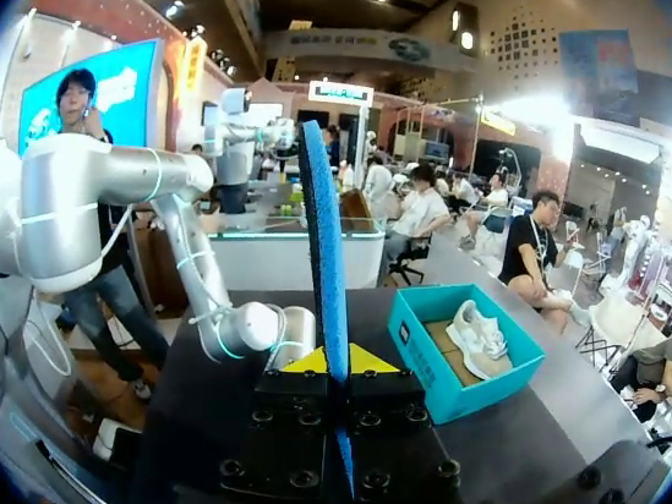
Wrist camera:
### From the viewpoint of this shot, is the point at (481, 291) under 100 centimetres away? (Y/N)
Y.

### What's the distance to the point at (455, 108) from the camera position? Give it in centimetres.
Maybe 519.7 centimetres.

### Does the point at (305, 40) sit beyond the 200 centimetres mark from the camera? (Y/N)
Y.

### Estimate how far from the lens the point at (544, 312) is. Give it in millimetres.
Around 1268 millimetres.

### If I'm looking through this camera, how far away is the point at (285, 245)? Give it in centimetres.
About 133.5 centimetres from the camera.

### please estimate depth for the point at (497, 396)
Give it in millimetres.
Depth: 460 millimetres.

